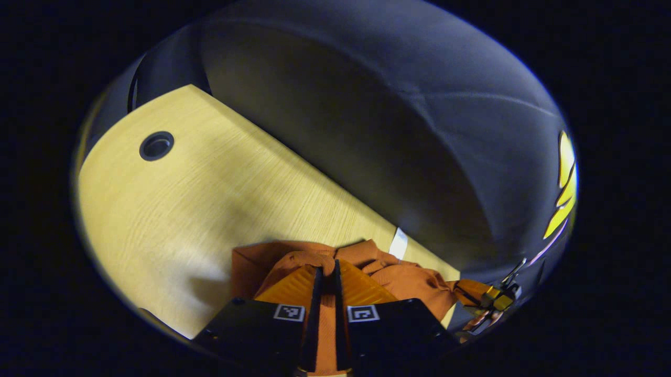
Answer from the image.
[request] What distance is the surface at x=304, y=297 from the camera at?
[reply] It's roughly 0.075 m from the lens.
[request] I need to know which of the surface at x=381, y=268 and the surface at x=456, y=191 is farther from the camera.
[reply] Probably the surface at x=381, y=268.
[request] Could you estimate how far the surface at x=261, y=302 is from the camera?
[reply] Around 0.059 m.
